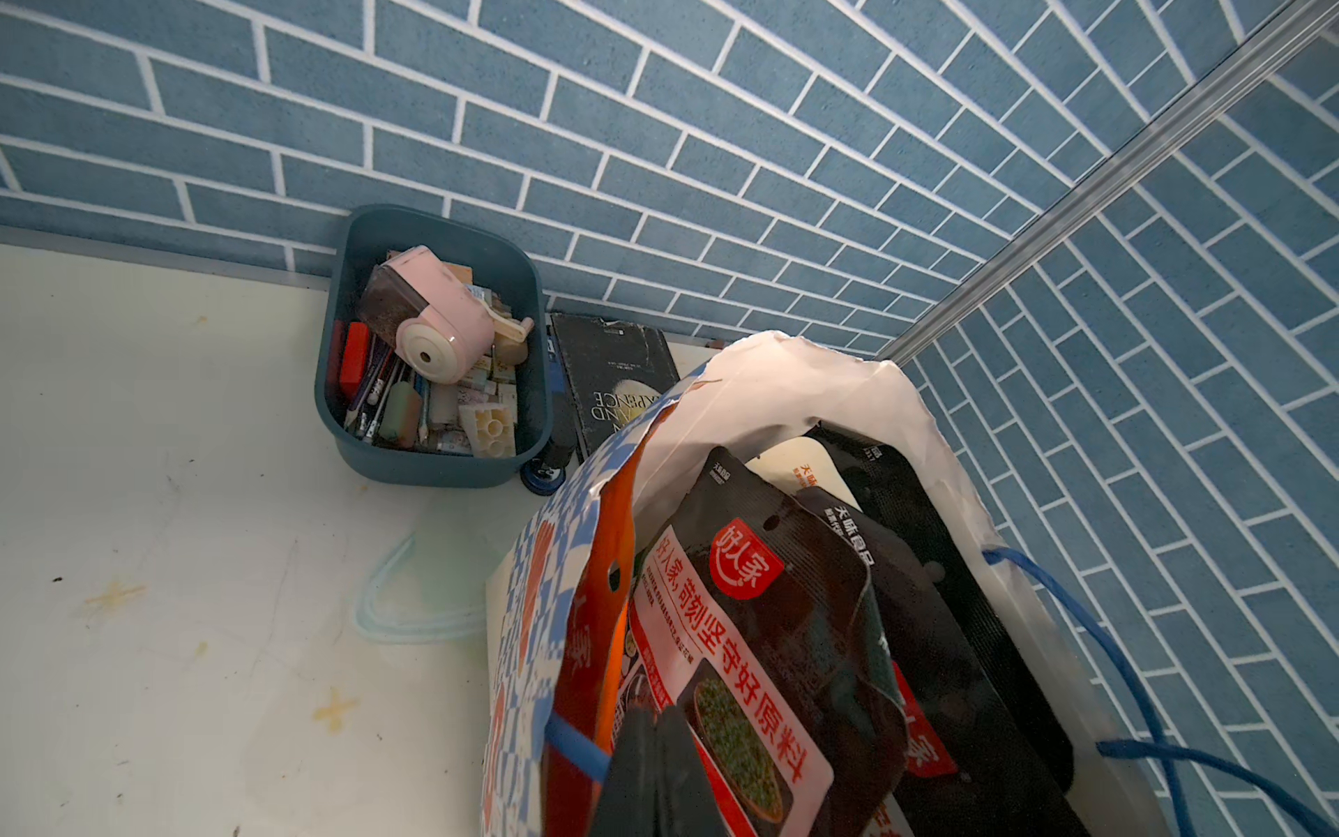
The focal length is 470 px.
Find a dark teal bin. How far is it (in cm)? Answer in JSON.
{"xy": [383, 228], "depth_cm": 41.8}
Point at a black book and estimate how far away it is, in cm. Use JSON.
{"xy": [616, 356], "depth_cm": 52.3}
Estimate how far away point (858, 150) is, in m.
0.488
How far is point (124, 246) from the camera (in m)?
0.368
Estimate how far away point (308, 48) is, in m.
0.317
